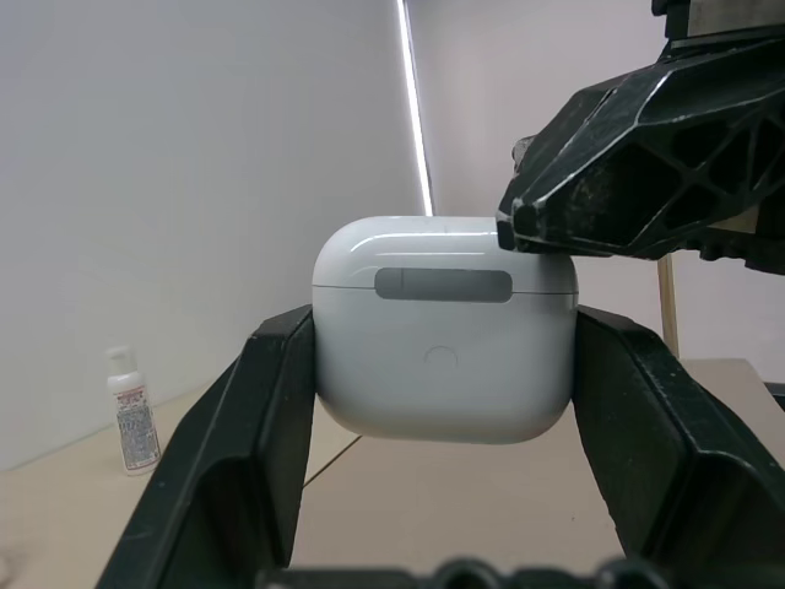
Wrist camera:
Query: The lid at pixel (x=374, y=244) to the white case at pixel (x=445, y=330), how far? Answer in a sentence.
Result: The vector from the lid at pixel (x=374, y=244) to the white case at pixel (x=445, y=330) has a length of 2.0 centimetres.
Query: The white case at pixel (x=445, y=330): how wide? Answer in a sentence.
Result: A grasp on the white case at pixel (x=445, y=330) requires a jaw opening of about 4.7 centimetres.
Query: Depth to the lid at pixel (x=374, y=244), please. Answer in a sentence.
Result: Measured from the camera, the lid at pixel (x=374, y=244) is 8.8 centimetres away.
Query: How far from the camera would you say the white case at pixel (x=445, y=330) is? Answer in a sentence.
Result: The distance from the camera to the white case at pixel (x=445, y=330) is 8.7 centimetres.
